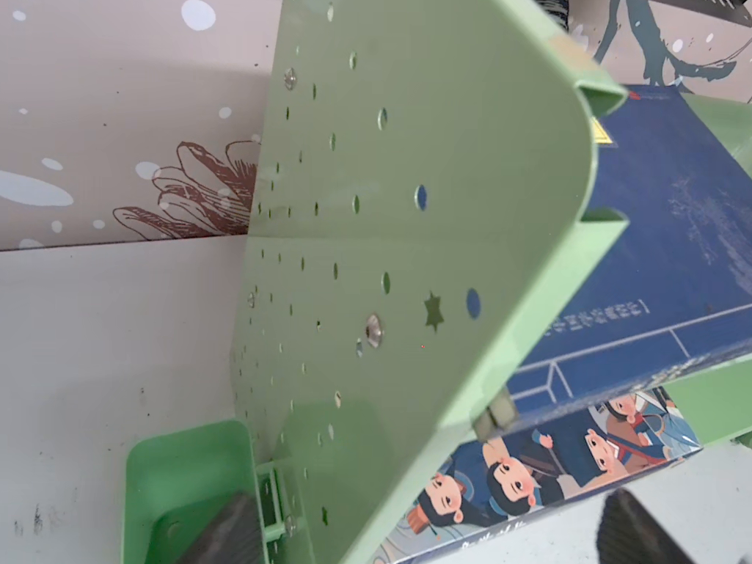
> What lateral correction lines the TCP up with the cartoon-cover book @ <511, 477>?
4.6 centimetres right.
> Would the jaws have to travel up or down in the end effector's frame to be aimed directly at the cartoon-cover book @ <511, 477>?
Down.
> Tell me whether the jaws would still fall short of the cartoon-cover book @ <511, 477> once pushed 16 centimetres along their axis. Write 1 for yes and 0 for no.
0
